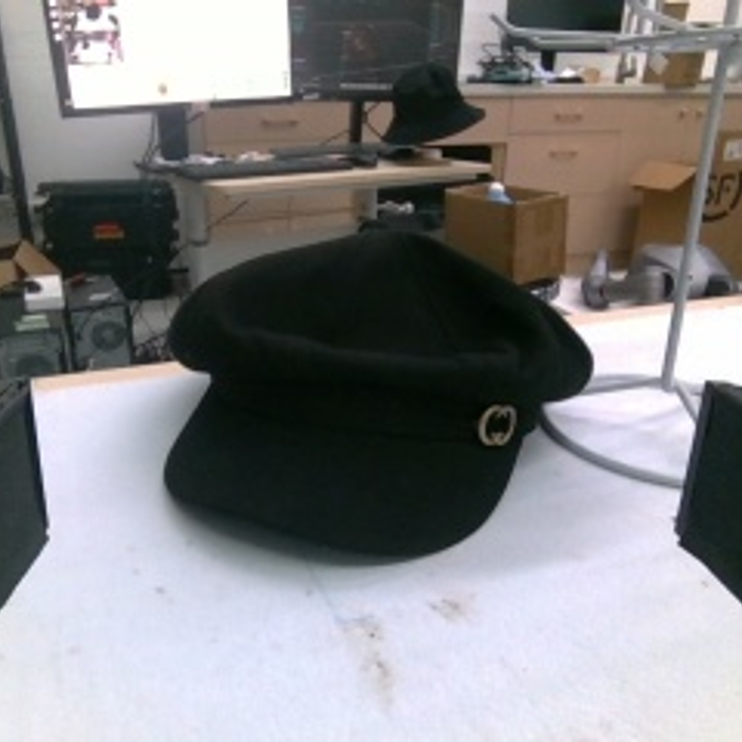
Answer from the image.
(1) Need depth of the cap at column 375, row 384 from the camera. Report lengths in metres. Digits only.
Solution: 0.299
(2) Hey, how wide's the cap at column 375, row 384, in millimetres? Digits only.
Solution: 186
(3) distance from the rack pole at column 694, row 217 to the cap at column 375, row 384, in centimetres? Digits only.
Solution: 19.5
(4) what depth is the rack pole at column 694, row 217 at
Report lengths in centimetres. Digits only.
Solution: 34.3
